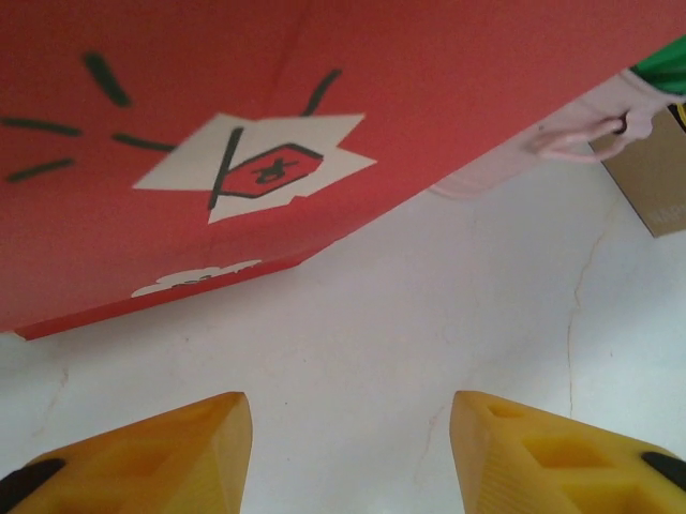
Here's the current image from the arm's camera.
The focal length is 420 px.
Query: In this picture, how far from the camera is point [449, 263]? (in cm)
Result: It's 23.8 centimeters away.
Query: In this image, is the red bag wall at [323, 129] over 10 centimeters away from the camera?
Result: No
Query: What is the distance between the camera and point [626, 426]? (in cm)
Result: Looks like 27.5 centimeters.
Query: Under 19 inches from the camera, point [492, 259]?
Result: Yes
